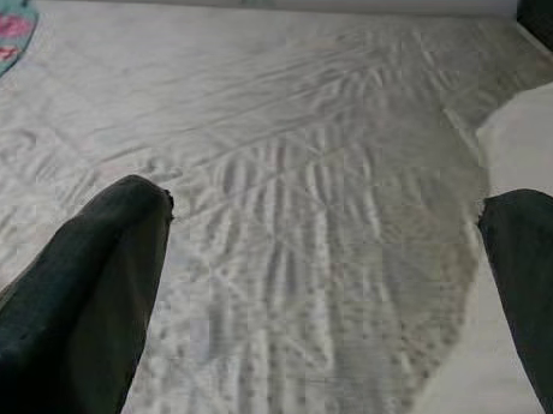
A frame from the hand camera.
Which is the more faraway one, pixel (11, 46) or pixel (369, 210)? pixel (11, 46)
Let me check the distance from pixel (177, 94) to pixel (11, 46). approx. 462mm
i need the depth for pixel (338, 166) approx. 771mm
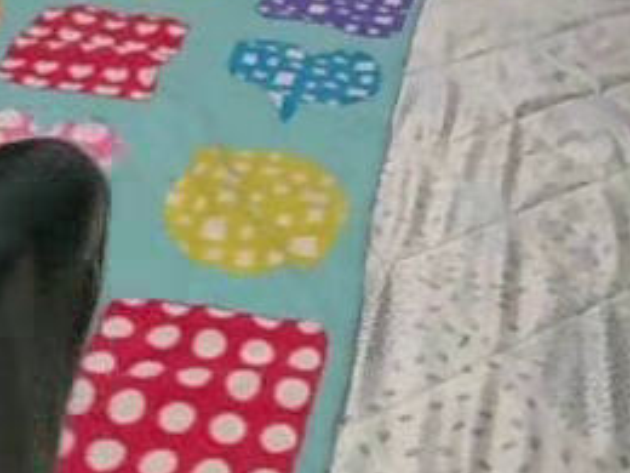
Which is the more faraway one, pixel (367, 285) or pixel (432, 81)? pixel (432, 81)
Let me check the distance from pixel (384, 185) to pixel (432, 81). approx. 153mm
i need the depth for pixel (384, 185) approx. 699mm
